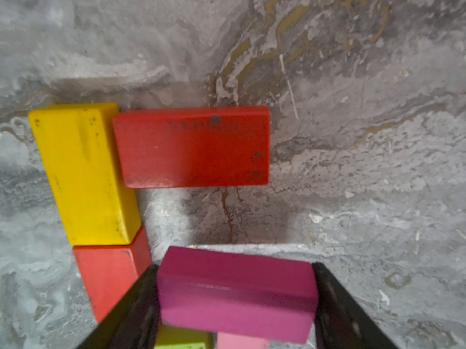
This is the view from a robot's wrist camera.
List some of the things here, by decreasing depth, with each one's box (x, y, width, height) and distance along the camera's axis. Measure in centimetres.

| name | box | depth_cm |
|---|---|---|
| red block | [73, 227, 79, 96] | 11.1 |
| yellow block | [29, 103, 112, 142] | 9.2 |
| red block | [113, 106, 157, 83] | 9.1 |
| pink block | [157, 247, 161, 97] | 8.2 |

